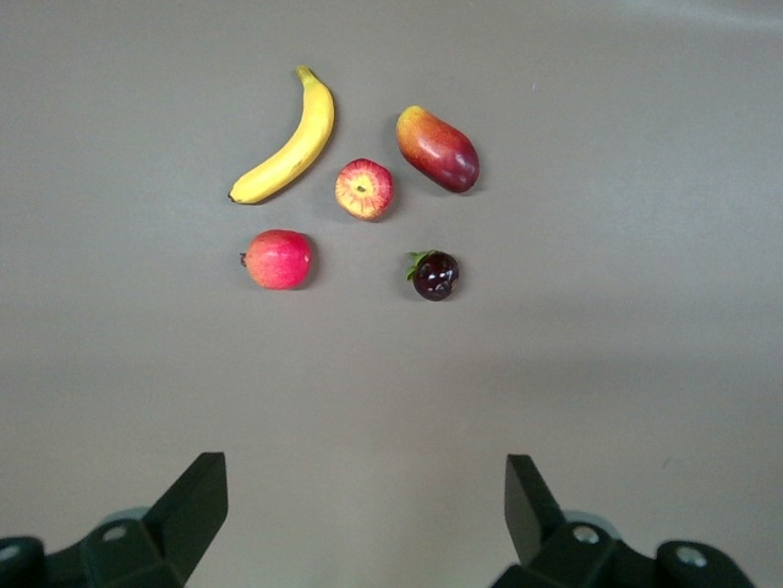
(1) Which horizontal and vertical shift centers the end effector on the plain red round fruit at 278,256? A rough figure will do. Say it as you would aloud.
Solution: thirteen centimetres to the left, then eight centimetres up
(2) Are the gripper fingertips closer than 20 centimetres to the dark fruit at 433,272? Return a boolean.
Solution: false
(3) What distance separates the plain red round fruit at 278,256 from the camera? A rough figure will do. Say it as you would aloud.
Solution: fifty-seven centimetres
